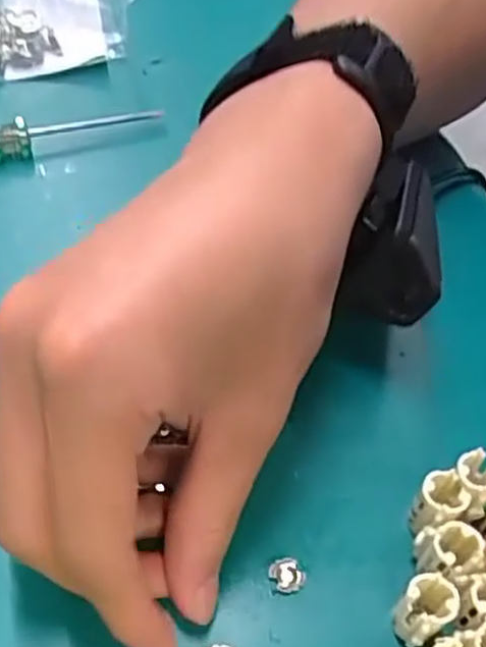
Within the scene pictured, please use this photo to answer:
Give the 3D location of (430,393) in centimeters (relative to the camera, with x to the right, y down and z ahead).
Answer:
(6.9, 2.7, 28.2)

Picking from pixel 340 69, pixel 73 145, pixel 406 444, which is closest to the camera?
pixel 340 69

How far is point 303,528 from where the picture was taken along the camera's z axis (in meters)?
0.238

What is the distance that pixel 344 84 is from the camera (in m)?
0.233

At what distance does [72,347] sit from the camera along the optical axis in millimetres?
159

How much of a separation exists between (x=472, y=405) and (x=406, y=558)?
7.3 cm

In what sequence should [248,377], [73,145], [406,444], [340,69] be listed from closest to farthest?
[248,377] < [340,69] < [406,444] < [73,145]

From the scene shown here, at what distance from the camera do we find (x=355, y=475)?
25.4 cm

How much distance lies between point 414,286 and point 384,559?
8.9 cm

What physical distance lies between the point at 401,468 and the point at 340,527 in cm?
3.3

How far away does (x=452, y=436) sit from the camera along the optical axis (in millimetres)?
270

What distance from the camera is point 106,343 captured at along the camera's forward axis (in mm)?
161

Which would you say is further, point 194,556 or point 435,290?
point 435,290

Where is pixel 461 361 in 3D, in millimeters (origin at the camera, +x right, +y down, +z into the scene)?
(83, 16, 294)

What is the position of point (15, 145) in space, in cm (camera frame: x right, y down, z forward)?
(-10.1, -7.7, 33.8)

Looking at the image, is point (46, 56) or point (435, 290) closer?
point (435, 290)

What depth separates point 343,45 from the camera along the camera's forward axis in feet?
0.786

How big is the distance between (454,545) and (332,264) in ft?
0.306

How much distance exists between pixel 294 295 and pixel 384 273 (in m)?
0.071

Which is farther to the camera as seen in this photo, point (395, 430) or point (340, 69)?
point (395, 430)

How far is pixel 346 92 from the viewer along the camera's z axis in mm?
232

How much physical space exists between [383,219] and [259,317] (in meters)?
0.088

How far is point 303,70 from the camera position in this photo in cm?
23.7
